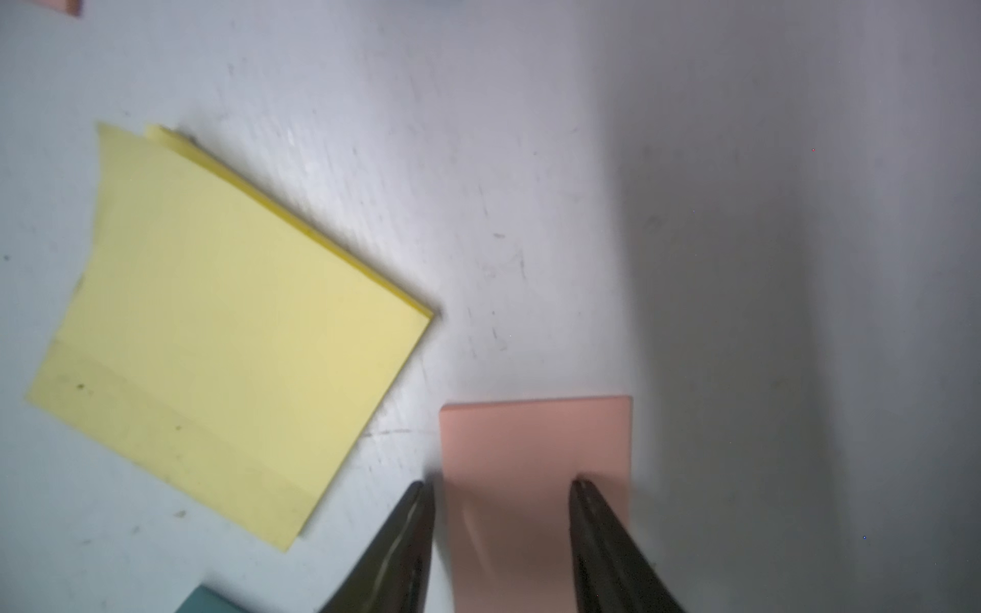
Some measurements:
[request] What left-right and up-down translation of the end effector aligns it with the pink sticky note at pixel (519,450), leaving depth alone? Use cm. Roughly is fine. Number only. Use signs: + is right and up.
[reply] [+1, +1]
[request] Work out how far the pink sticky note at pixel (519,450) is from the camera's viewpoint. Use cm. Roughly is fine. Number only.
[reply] 10
